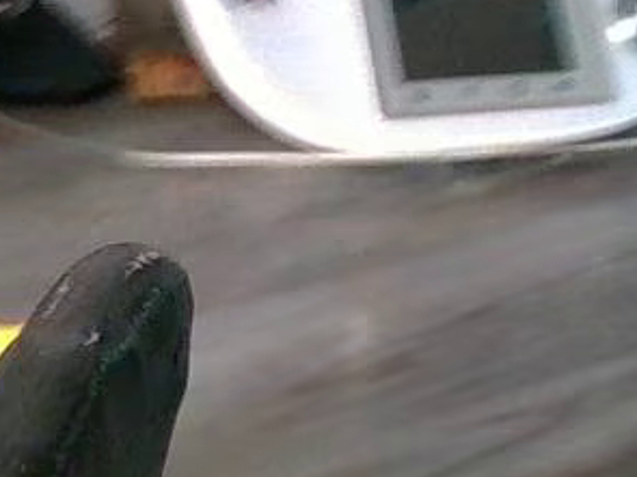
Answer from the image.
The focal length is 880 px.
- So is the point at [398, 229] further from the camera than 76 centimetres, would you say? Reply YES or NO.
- NO.
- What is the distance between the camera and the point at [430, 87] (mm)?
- 408 millimetres.
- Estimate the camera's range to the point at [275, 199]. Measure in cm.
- 41.0 centimetres.
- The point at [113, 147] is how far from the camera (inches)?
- 18.6 inches.
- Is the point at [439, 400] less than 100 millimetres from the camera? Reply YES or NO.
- NO.
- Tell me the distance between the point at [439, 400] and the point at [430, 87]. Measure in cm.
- 18.4 centimetres.
